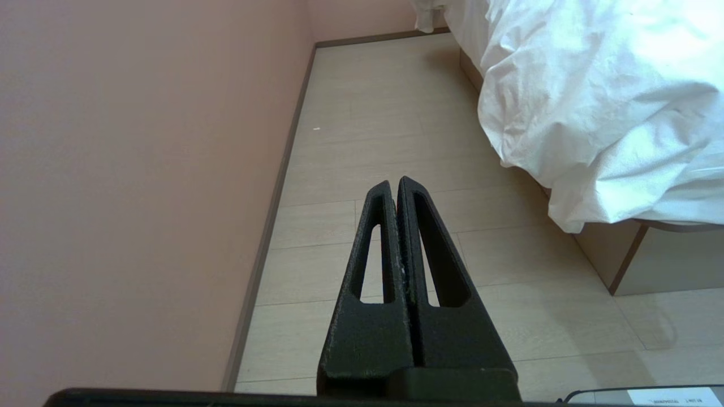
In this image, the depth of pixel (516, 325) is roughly 33 inches.
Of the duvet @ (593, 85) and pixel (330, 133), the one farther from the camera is pixel (330, 133).
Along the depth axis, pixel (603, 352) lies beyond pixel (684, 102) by 13 inches.
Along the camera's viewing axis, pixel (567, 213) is 22 inches out.
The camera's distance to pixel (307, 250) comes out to 43 inches.
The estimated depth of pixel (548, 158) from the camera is 21 inches.
